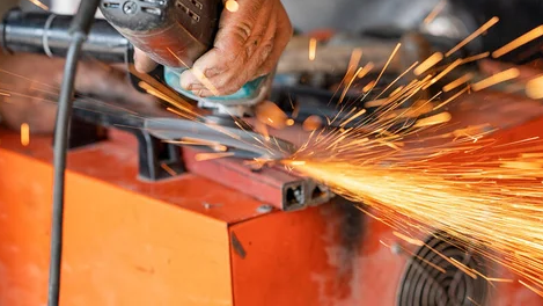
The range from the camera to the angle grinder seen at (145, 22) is 0.87 m.
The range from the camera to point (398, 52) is 1.23 m.
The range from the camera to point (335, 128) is 1.09 m.
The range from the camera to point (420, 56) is 1.22 m.
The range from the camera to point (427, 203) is 1.04 m.
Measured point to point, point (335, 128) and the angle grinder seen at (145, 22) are 0.28 m apart.
